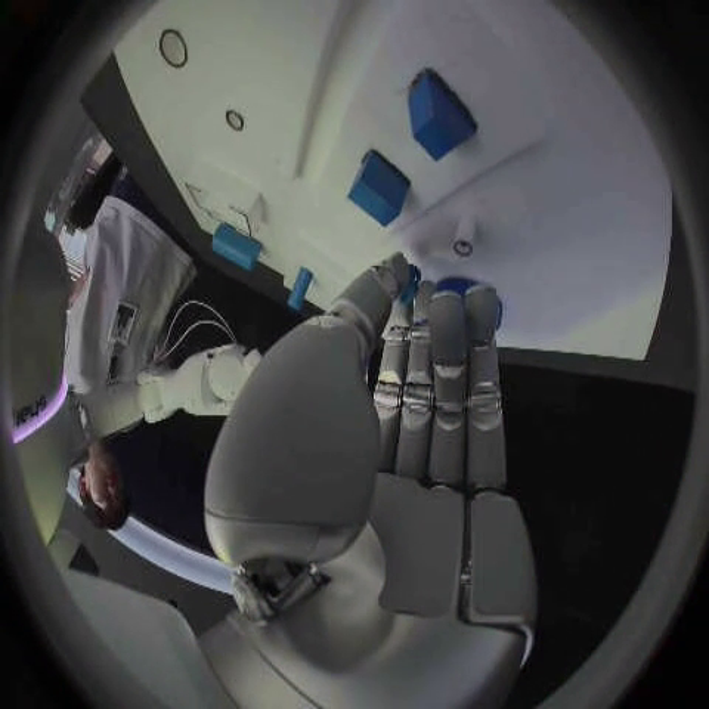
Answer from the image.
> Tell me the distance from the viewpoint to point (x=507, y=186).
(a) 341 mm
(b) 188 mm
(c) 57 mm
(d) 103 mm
(c)
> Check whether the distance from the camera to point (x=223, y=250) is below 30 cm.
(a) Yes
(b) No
(a)
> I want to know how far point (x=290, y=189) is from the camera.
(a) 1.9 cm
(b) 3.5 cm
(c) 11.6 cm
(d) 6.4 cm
(c)
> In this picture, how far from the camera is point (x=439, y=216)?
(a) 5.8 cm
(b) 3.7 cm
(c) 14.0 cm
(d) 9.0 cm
(d)
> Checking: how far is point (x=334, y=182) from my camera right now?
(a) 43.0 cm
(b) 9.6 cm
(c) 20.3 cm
(b)
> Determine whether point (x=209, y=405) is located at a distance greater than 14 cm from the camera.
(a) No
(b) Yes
(b)
